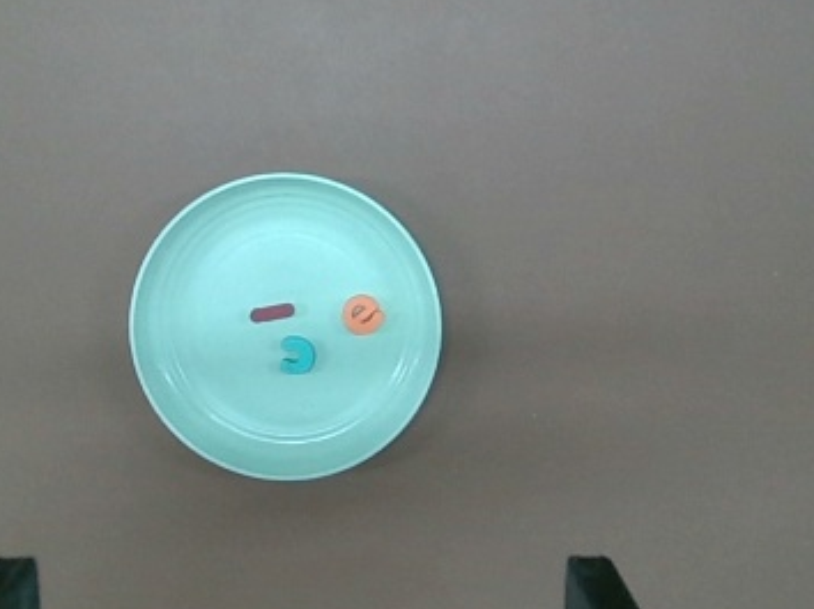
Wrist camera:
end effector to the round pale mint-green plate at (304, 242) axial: 41.5 centimetres
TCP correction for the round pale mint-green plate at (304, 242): Left: 2.7 centimetres / up: 2.4 centimetres
